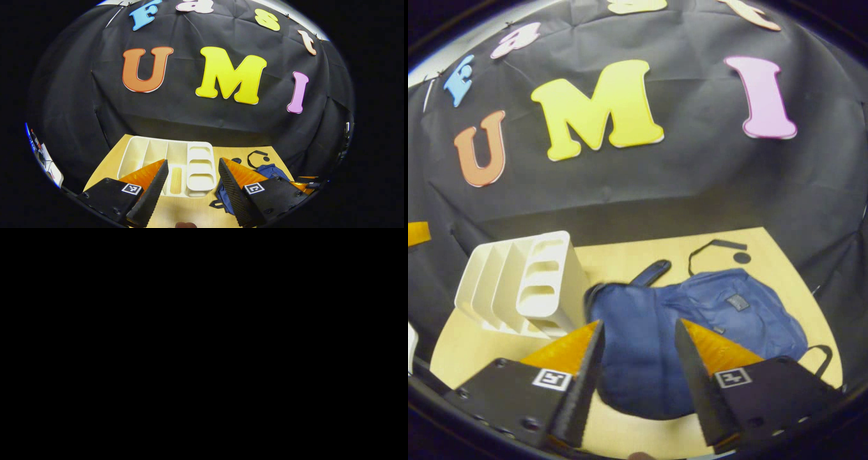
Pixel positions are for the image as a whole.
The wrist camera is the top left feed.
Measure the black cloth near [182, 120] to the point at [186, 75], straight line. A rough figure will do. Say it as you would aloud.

eleven inches

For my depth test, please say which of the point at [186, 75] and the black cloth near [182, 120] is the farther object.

the black cloth near [182, 120]

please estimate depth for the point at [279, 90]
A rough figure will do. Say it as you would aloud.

twenty inches

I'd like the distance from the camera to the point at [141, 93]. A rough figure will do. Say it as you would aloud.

twenty-one inches

